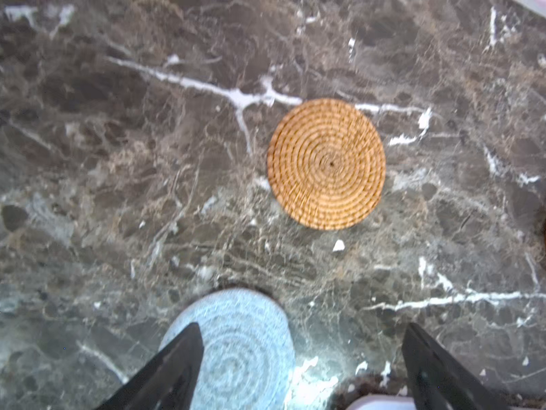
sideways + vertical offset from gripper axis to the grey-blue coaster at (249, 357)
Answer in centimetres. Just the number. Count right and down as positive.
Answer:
(-3.9, 9.3)
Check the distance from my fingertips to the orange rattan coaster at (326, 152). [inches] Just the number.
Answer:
5.5
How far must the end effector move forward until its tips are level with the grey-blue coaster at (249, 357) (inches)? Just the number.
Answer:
2.0
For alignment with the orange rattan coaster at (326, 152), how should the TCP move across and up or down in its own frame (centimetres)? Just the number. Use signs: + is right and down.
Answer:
(2.4, -3.6)
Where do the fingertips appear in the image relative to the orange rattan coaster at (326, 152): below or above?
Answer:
below
